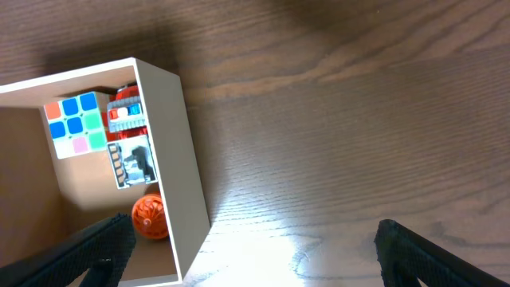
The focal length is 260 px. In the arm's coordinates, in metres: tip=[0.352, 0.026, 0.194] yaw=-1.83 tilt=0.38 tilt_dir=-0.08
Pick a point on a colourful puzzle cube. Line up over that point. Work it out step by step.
Colourful puzzle cube: pixel (73, 114)
Going straight down, the gripper lands at: (265, 162)
Gap right in the picture ≈ -0.187 m
Gap up in the picture ≈ 0.052 m
Picture right, in the arm's axes = (cos(yaw), sin(yaw)) = (cos(-1.83), sin(-1.83)) = (-0.256, -0.967)
Picture up, in the arm's axes = (-sin(yaw), cos(yaw)) = (0.967, -0.256)
Move = gap right × picture right + gap up × picture up = -0.187 × (-0.256, -0.967) + 0.052 × (0.967, -0.256) = (0.098, 0.168) m
Goal = tip + move = (0.352, 0.026) + (0.098, 0.168) = (0.450, 0.194) m
Length of the move = √(0.098² + 0.168²) = 0.194 m
Already lined up (within 0.02 m)? 0.194 ≥ 0.02, so no
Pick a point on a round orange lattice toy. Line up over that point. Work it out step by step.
Round orange lattice toy: pixel (147, 214)
Going straight down, the gripper lands at: (265, 162)
Gap right in the picture ≈ -0.125 m
Gap up in the picture ≈ -0.054 m
Picture right, in the arm's axes = (cos(yaw), sin(yaw)) = (cos(-1.83), sin(-1.83)) = (-0.256, -0.967)
Picture up, in the arm's axes = (-sin(yaw), cos(yaw)) = (0.967, -0.256)
Move = gap right × picture right + gap up × picture up = -0.125 × (-0.256, -0.967) + (-0.054) × (0.967, -0.256) = (-0.020, 0.135) m
Goal = tip + move = (0.352, 0.026) + (-0.020, 0.135) = (0.332, 0.161) m
Length of the move = √((-0.020)² + 0.135²) = 0.136 m
Already lined up (within 0.02 m)? 0.136 ≥ 0.02, so no
